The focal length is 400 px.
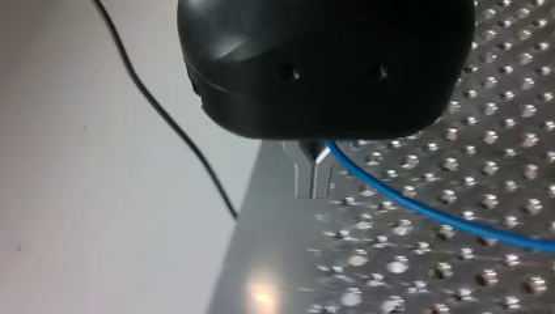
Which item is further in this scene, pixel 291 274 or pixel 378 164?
pixel 378 164

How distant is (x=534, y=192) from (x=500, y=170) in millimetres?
19

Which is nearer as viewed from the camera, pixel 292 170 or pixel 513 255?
pixel 513 255

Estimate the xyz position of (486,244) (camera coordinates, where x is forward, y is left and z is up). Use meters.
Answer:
(0.198, -0.101, -0.037)

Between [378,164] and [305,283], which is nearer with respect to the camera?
[305,283]

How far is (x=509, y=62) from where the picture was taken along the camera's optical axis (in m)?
0.25

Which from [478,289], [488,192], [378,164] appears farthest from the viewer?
[378,164]

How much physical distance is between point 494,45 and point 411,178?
0.11m

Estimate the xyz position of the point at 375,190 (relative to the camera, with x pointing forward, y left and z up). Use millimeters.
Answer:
(223, -52, -12)

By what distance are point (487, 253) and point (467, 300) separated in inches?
1.01

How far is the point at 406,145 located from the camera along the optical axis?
0.23 metres

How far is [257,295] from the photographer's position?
0.21 m

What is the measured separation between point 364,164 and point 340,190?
0.070 feet

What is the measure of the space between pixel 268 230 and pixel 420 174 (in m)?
0.09

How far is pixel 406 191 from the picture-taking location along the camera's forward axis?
22.0cm

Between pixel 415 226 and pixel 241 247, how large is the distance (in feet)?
0.31

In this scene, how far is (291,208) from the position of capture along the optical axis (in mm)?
229

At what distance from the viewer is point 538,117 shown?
225mm

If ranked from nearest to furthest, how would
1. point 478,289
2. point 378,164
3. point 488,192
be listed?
point 478,289, point 488,192, point 378,164

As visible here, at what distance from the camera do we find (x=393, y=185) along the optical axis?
224 mm

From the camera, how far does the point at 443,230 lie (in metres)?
0.20

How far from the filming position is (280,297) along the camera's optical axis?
0.21 m

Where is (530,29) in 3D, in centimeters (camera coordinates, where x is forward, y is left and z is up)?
(25.5, -15.9, 9.0)
